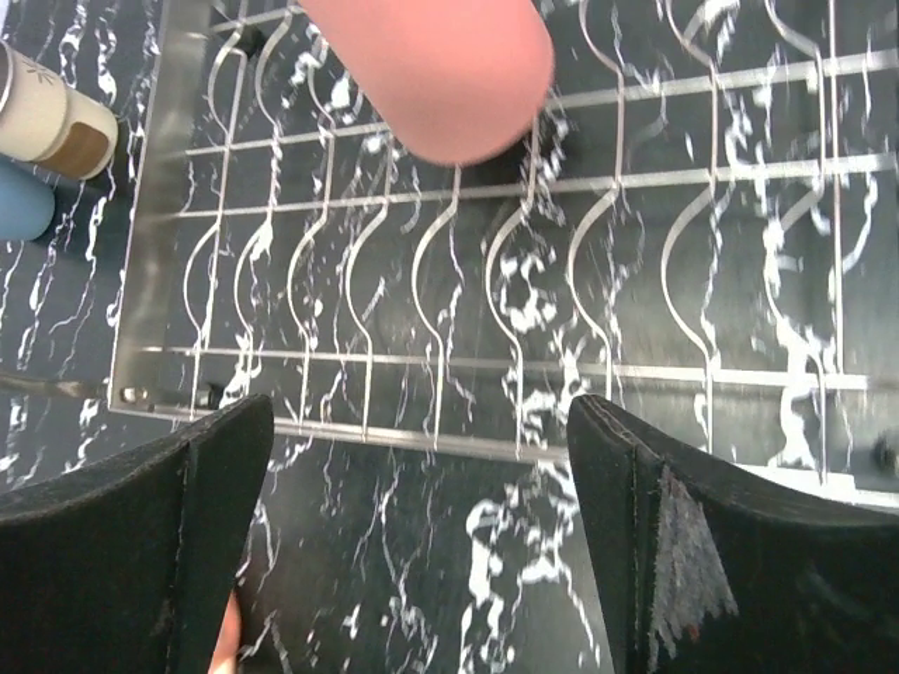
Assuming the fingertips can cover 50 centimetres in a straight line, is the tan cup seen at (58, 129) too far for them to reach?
No

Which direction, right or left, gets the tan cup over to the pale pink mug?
Right

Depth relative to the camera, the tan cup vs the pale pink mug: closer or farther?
Farther

